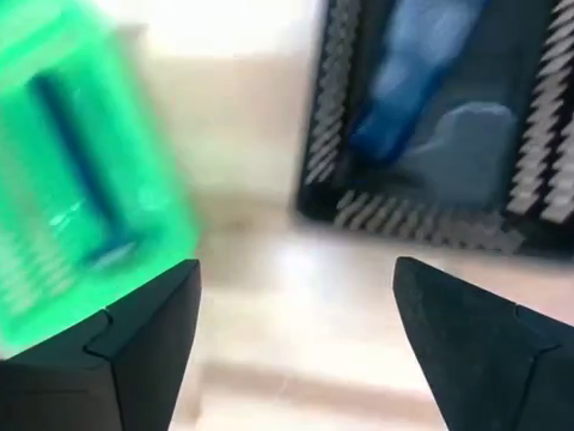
Is there a black basket in view? Reply YES or NO.
YES
